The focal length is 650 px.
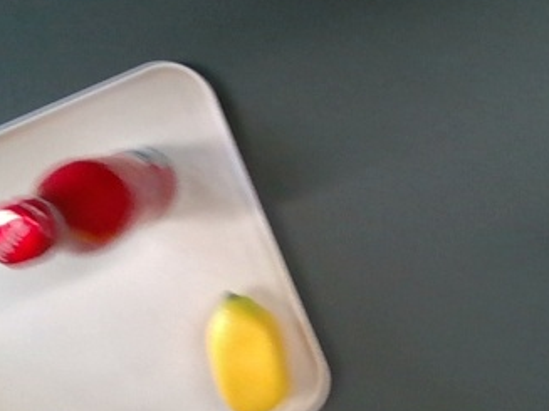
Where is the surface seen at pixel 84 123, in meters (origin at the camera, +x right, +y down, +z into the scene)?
(-0.127, -0.055, 0.439)

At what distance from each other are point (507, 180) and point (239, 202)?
0.596 feet

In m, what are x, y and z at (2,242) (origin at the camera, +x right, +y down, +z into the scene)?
(-0.109, 0.015, 0.262)

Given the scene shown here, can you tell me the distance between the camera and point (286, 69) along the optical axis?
0.429 m

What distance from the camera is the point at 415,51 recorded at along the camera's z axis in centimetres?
42.3

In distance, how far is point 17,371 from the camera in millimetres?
468

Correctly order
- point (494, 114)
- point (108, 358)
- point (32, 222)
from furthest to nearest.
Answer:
point (108, 358) > point (494, 114) > point (32, 222)

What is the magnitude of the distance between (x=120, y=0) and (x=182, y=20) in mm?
43

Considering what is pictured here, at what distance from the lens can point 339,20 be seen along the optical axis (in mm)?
422

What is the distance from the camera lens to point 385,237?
44.1 centimetres

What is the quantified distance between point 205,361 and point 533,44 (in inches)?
12.17

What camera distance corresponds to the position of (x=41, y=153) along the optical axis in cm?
44.4

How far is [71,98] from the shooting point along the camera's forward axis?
0.436 meters

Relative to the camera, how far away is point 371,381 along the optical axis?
45.6cm

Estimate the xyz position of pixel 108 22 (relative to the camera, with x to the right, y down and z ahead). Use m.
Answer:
(-0.109, -0.121, 0.431)

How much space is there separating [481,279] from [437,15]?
18.0 cm

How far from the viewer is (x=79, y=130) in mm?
441

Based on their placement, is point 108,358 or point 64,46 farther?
point 108,358

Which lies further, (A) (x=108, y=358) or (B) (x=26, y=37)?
(A) (x=108, y=358)

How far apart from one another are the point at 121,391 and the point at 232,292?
0.364 feet

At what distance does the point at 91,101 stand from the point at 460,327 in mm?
297

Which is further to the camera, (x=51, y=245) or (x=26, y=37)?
(x=26, y=37)

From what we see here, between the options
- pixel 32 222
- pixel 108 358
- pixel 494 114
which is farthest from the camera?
pixel 108 358
